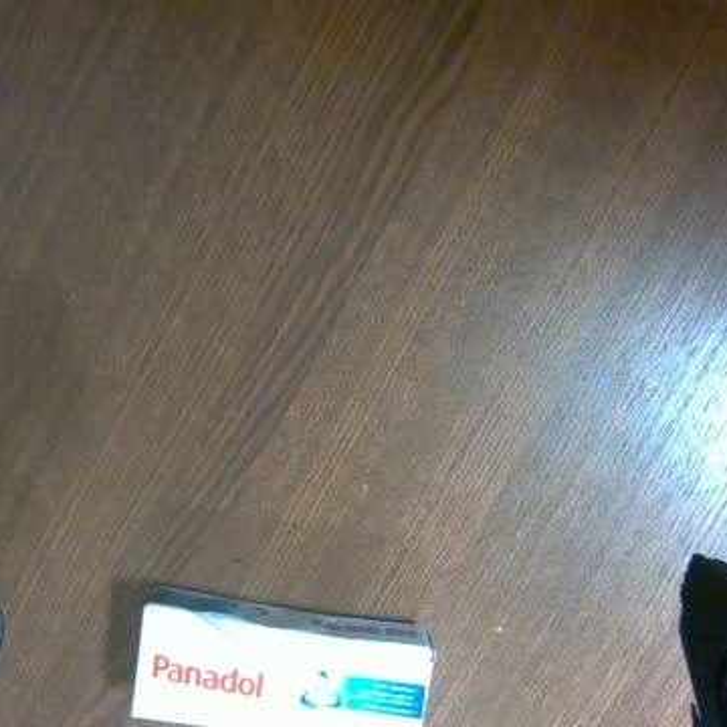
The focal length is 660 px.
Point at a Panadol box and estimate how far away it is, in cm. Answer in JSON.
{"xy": [243, 663], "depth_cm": 26.7}
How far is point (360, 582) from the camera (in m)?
0.294
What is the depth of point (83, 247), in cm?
29.1
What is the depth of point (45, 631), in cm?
30.2
